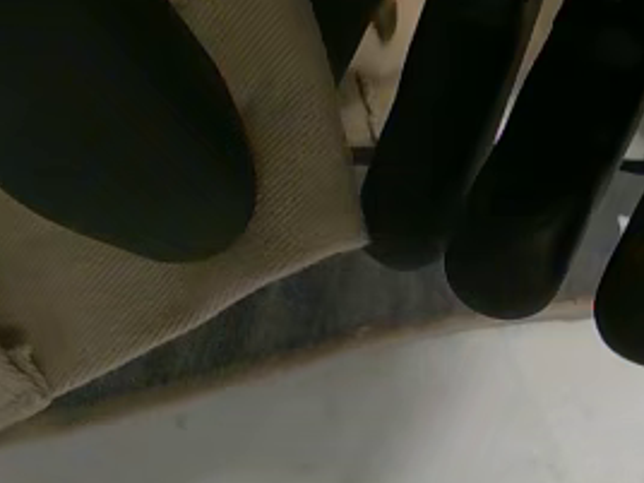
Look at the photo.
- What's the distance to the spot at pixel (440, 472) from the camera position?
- 20.7 cm.
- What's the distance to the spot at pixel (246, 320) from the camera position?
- 19.5 cm.
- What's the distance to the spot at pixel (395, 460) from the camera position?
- 20.1 cm.
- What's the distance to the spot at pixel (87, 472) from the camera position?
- 16.6 cm.
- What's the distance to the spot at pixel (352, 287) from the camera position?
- 21.3 cm.
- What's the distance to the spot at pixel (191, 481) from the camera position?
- 17.5 cm.
